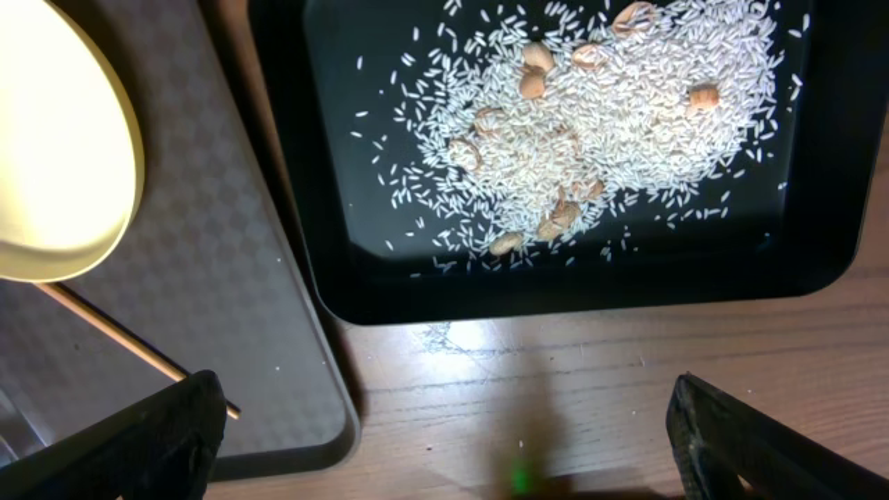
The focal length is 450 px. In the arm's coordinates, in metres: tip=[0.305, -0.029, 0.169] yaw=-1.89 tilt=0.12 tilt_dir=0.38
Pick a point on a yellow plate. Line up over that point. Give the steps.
Yellow plate: pixel (72, 157)
Where the gripper would land: (465, 206)
Gap right in the picture: about -0.244 m
Gap up in the picture: about 0.025 m
Picture right, in the arm's axes = (cos(yaw), sin(yaw)) = (cos(-1.89), sin(-1.89)) = (-0.314, -0.949)
Picture up, in the arm's axes = (-sin(yaw), cos(yaw)) = (0.949, -0.314)
Move = gap right * picture right + gap up * picture up = -0.244 * (-0.314, -0.949) + 0.025 * (0.949, -0.314) = (0.100, 0.224) m
Goal = tip + move = (0.305, -0.029) + (0.100, 0.224) = (0.405, 0.195) m
Length of the move = sqrt(0.100^2 + 0.224^2) = 0.245 m
Already lined up (within 0.02 m)? 0.245 >= 0.02, so no
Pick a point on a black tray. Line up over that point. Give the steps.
Black tray: pixel (773, 252)
Where the gripper would land: (465, 206)
Gap right in the picture: about 0.174 m
Gap up in the picture: about -0.022 m
Picture right, in the arm's axes = (cos(yaw), sin(yaw)) = (cos(-1.89), sin(-1.89)) = (-0.314, -0.949)
Picture up, in the arm's axes = (-sin(yaw), cos(yaw)) = (0.949, -0.314)
Move = gap right * picture right + gap up * picture up = 0.174 * (-0.314, -0.949) + (-0.022) * (0.949, -0.314) = (-0.076, -0.158) m
Goal = tip + move = (0.305, -0.029) + (-0.076, -0.158) = (0.229, -0.187) m
Length of the move = sqrt((-0.076)^2 + (-0.158)^2) = 0.175 m
Already lined up (within 0.02 m)? 0.175 >= 0.02, so no
